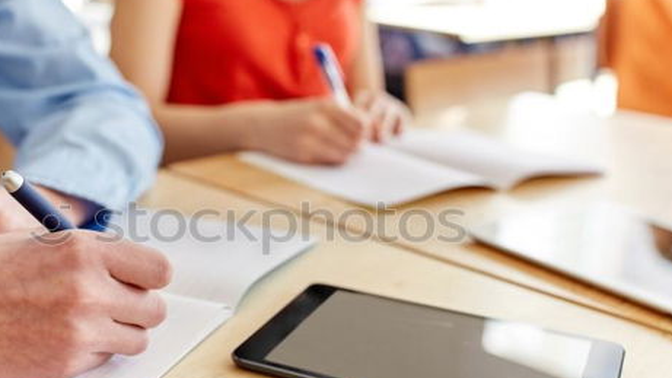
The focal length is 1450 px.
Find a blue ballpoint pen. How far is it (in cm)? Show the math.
Location: (34, 203)
Edge pixels: (3, 174), (72, 229)
Apparent size = sqrt((72 - 3)**2 + (229 - 174)**2) = 88 px
Actual size ~ 4.8 cm
Depth = focal length * actual size / apparent size = 1450 * 4.8 / 88 = 79.1 cm
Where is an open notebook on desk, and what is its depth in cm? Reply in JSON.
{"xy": [182, 330], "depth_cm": 83.7}
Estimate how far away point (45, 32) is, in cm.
117.4
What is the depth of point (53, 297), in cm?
76.6
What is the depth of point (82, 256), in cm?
77.5
